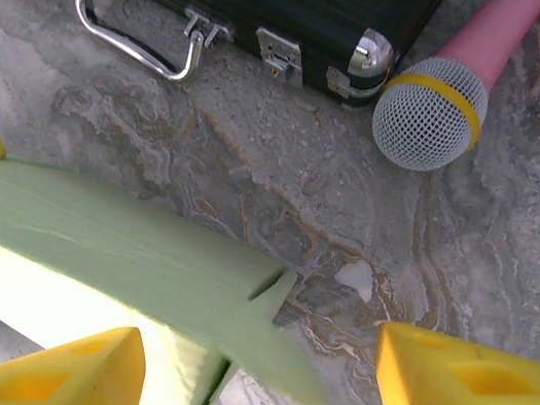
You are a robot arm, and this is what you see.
Which one's closer to the fingers, the pink microphone at pixel (439,110) or the metal handle at pixel (123,44)?
Answer:
pink microphone
